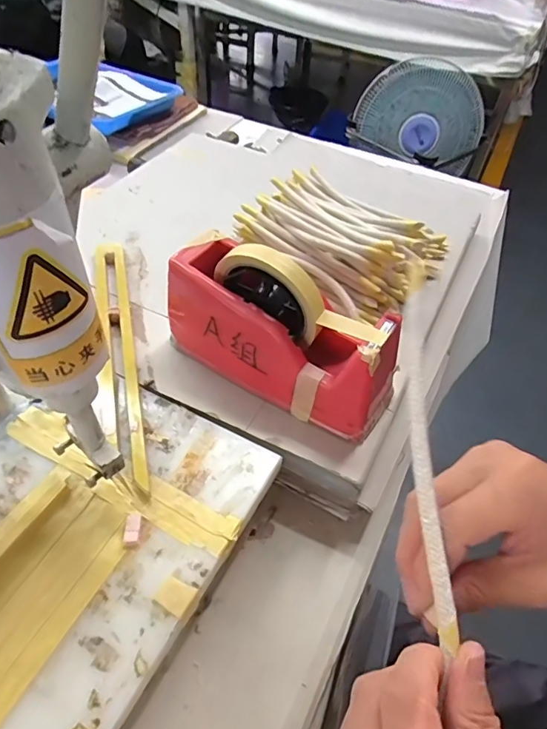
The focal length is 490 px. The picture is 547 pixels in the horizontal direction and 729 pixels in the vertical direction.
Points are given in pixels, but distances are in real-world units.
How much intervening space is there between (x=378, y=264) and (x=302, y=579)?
29.8 cm

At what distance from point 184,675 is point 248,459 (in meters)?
0.159

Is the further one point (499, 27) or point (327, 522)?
point (499, 27)

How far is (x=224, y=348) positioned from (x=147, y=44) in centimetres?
198.4

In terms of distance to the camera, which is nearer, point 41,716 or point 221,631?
point 41,716

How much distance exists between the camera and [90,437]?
320 mm

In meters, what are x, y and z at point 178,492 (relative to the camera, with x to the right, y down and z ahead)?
(-0.072, 0.097, 0.366)

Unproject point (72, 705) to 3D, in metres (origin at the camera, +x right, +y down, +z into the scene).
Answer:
(-0.116, 0.197, 0.276)

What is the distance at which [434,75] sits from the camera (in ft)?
4.997

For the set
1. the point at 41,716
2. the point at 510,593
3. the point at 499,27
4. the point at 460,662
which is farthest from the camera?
the point at 499,27

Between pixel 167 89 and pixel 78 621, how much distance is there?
2.820ft

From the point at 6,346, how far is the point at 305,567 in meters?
0.289

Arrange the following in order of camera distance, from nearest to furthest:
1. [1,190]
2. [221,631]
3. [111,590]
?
[1,190]
[111,590]
[221,631]

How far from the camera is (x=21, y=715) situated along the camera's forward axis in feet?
0.896

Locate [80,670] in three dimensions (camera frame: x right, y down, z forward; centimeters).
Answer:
(-11.6, 18.4, 28.8)

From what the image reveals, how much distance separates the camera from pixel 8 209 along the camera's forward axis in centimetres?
17.9

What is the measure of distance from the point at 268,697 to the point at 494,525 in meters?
0.220

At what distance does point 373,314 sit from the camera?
1.610 feet

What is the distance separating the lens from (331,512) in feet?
1.383

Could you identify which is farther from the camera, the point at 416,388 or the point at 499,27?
the point at 499,27

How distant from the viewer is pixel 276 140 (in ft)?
2.592

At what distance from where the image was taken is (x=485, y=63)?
5.018 ft

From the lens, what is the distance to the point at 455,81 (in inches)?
60.85
